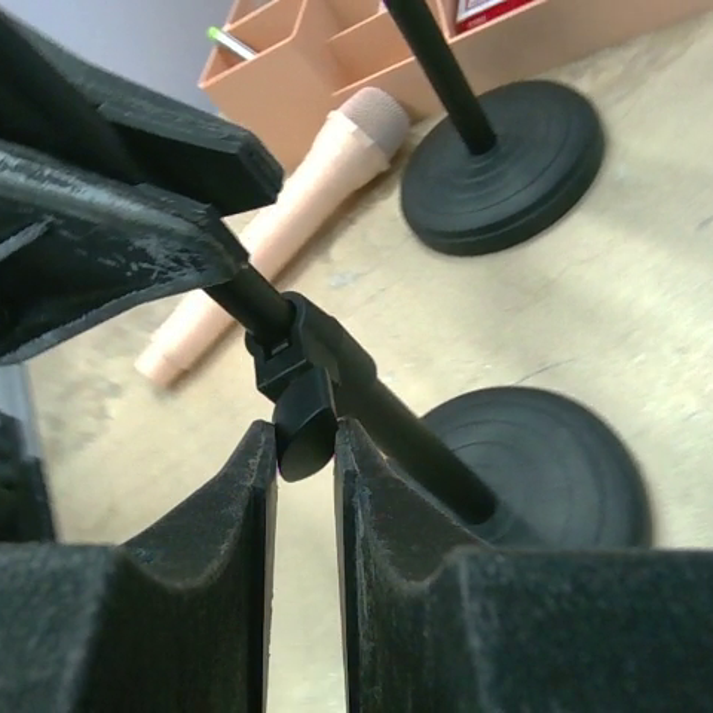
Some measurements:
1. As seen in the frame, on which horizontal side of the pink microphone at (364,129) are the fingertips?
left
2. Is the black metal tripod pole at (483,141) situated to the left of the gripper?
no
